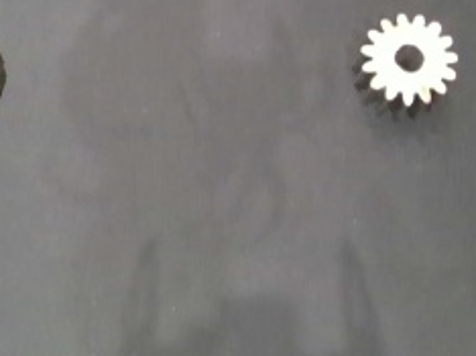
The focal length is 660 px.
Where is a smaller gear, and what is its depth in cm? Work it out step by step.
Location: (405, 68)
Opposite edges: (362, 65), (457, 55)
Size in the image = √((457 − 362)² + (65 − 55)²) = 96 px
Real size ≈ 5.1 cm
Distance from the camera = focal length × real size ÷ size in the image = 660 × 5.1 ÷ 96 = 35.1 cm
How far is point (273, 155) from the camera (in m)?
0.37
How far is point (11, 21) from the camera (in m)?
0.40
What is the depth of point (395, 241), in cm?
35.1
